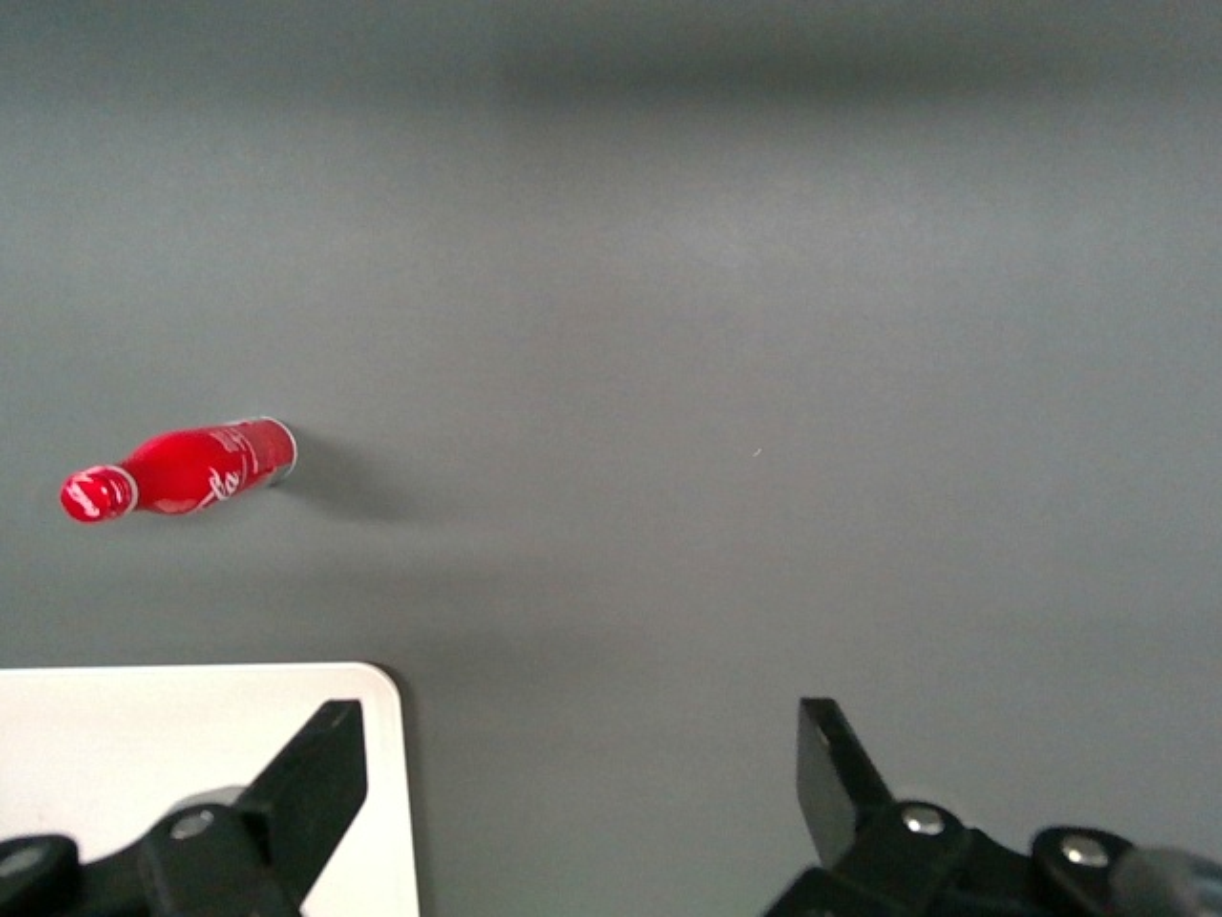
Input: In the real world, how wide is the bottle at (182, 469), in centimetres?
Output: 5.0cm
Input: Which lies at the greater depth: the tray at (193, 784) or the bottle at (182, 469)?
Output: the tray
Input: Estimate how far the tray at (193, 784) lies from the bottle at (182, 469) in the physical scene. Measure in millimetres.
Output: 320mm
